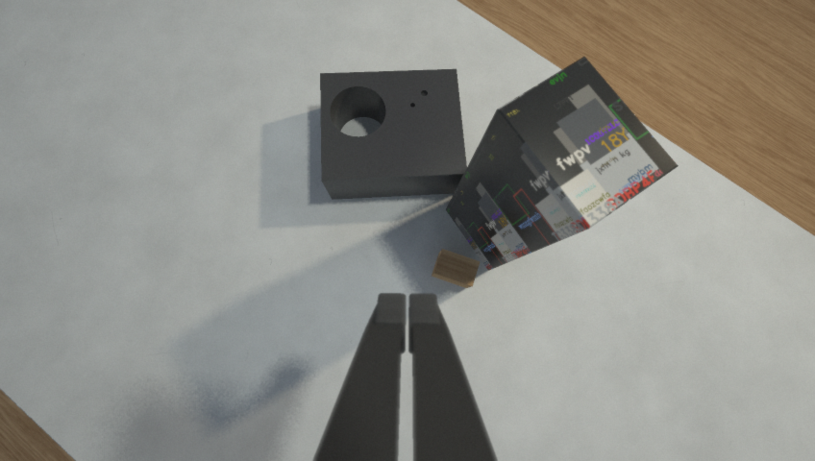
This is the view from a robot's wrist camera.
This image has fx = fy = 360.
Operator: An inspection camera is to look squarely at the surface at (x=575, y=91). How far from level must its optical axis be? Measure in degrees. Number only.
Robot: 90
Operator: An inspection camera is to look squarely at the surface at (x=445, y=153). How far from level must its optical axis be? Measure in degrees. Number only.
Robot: 90
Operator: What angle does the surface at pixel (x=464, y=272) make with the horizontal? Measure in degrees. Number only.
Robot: 0
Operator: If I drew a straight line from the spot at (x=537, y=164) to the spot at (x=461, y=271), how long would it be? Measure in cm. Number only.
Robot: 15
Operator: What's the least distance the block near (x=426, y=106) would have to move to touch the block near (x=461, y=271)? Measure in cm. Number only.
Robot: 6
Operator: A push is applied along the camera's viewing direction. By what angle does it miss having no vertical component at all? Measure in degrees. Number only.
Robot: 77
